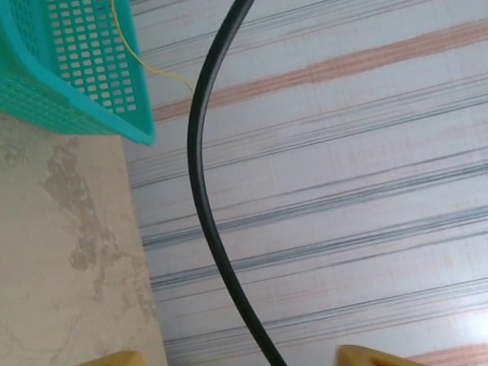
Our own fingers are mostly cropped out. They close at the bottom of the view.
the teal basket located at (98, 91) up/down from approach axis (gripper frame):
Up: 0.004 m.
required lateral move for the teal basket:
Left.
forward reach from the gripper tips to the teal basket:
0.416 m.
